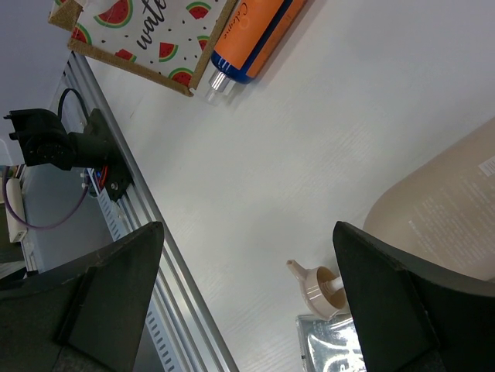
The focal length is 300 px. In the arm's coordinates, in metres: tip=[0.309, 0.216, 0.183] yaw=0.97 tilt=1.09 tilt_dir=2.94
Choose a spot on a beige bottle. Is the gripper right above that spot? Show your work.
Beige bottle: pixel (449, 208)
Going straight down, the gripper lands at: (359, 221)
Offset right in the image: about 0.078 m
Offset up in the image: about 0.008 m
Image right, in the arm's axes = (cos(yaw), sin(yaw)) = (cos(0.97), sin(0.97)) = (0.565, 0.825)
Image up, in the arm's axes = (-sin(yaw), cos(yaw)) = (-0.825, 0.565)
Move = offset right * image right + offset up * image up = 0.078 * (0.565, 0.825) + 0.008 * (-0.825, 0.565) = (0.037, 0.069) m
New position = tip + move = (0.309, 0.216) + (0.037, 0.069) = (0.346, 0.285) m
Length of the move = sqrt(0.037^2 + 0.069^2) = 0.078 m
Lined up (within 0.02 m)? 0.078 >= 0.02, so no
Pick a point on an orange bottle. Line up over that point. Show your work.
Orange bottle: pixel (260, 32)
Going straight down, the gripper lands at: (359, 221)
Offset right in the image: about -0.079 m
Offset up in the image: about 0.197 m
Image right, in the arm's axes = (cos(yaw), sin(yaw)) = (cos(0.97), sin(0.97)) = (0.565, 0.825)
Image up, in the arm's axes = (-sin(yaw), cos(yaw)) = (-0.825, 0.565)
Move = offset right * image right + offset up * image up = -0.079 * (0.565, 0.825) + 0.197 * (-0.825, 0.565) = (-0.207, 0.046) m
New position = tip + move = (0.309, 0.216) + (-0.207, 0.046) = (0.102, 0.262) m
Length of the move = sqrt((-0.207)^2 + 0.046^2) = 0.212 m
Lined up before moving (within 0.02 m)? 0.212 >= 0.02, so no
